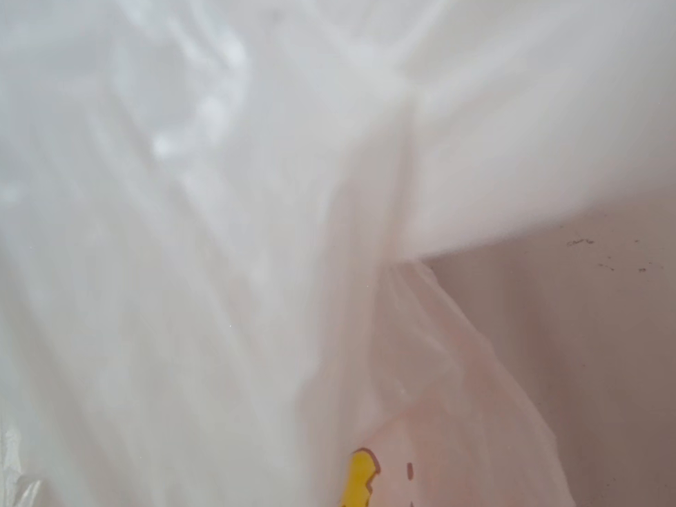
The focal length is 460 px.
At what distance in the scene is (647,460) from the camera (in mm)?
331

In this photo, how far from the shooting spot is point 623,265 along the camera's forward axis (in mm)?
426

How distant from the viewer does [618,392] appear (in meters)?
0.36

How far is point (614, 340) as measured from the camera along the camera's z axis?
38.1 cm

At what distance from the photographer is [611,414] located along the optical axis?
34.6cm
